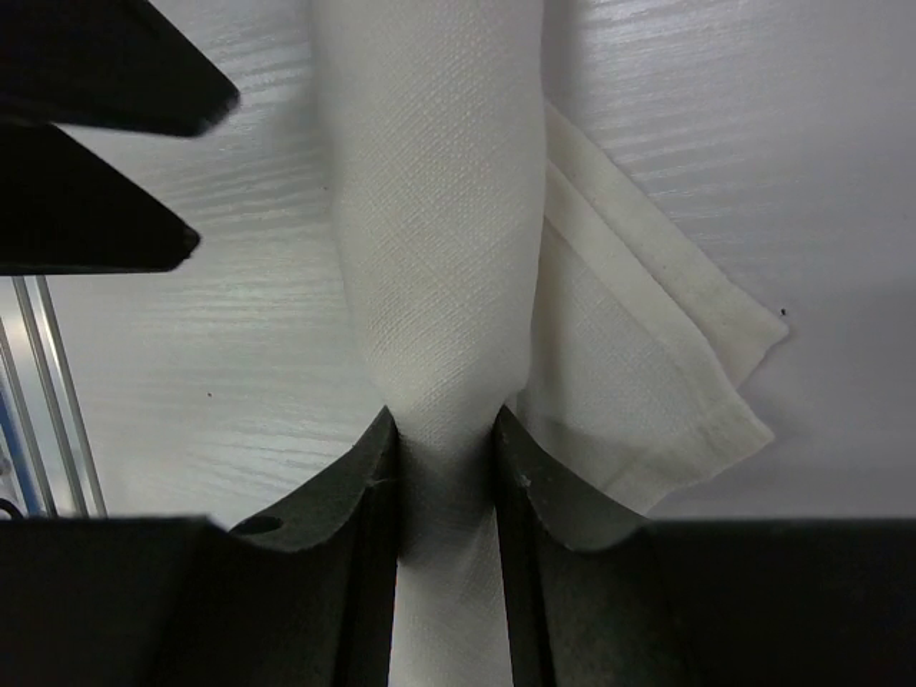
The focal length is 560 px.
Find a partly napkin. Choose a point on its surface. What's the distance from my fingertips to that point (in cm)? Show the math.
Where the fingertips would meet: pixel (448, 423), depth ≈ 14.9 cm
Partly napkin: pixel (596, 322), depth ≈ 13.2 cm
Forward = object depth − fingertip depth = 13.2 − 14.9 = -1.7 cm
Right of the fingertips ≈ 3.5 cm
Down from the fingertips ≈ -2.6 cm
Total distance = √(forward² + right² + down²) = √((-1.7)² + 3.5² + (-2.6)²) = 4.7 cm
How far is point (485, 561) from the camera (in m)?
0.134
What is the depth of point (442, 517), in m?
0.125
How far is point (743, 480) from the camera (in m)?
0.126
